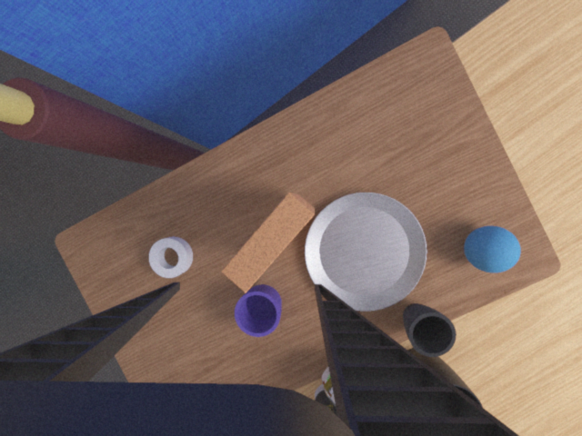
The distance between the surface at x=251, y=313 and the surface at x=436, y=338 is 25.6 cm.
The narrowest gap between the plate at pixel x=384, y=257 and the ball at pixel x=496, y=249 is 4.6 cm.
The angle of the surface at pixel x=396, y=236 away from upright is 90°.
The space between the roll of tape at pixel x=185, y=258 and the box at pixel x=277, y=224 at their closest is 10.2 cm.
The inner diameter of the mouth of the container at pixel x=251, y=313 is 5.3 cm.
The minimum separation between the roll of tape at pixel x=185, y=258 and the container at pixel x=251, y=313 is 9.3 cm.
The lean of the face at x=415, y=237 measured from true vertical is 66°.
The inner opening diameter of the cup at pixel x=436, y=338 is 4.8 cm.
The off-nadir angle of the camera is 6°.
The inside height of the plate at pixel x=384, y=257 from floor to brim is 0.9 cm.
